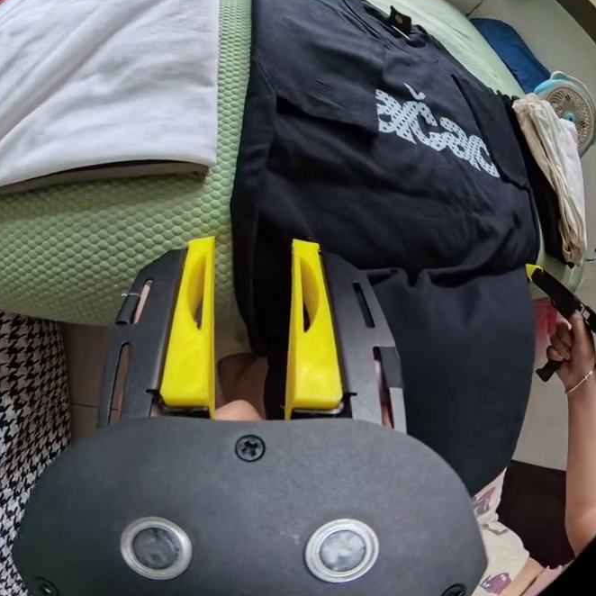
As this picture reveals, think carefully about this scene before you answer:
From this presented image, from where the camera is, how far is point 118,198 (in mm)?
138

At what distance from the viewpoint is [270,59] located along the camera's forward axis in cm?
16.5

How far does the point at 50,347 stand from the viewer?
352 mm

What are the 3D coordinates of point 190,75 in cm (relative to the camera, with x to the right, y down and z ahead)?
(-7.7, -16.7, 13.0)

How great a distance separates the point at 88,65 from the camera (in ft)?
0.299

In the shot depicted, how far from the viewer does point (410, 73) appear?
257mm

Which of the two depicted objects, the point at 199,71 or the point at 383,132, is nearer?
the point at 199,71

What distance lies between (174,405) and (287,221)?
155 mm

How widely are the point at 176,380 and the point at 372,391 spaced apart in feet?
0.186

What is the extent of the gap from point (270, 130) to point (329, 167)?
0.061 m

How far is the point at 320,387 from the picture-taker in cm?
7.2

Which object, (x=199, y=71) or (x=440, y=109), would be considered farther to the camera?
(x=440, y=109)

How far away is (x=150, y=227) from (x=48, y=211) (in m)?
0.085

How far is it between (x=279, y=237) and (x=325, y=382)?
0.441 ft

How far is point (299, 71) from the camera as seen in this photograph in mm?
183

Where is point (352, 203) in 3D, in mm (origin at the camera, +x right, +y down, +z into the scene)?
(49, -81, 210)

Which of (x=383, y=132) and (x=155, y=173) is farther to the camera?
(x=383, y=132)

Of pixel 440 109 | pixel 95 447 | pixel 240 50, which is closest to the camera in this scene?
pixel 95 447

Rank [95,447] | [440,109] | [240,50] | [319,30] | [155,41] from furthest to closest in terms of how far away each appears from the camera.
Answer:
[440,109] → [319,30] → [240,50] → [155,41] → [95,447]

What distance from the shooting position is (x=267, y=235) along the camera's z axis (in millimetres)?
184

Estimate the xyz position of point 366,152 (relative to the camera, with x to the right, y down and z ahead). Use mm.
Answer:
(70, -134, 212)

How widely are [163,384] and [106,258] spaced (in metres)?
0.136

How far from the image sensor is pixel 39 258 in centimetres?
12.2
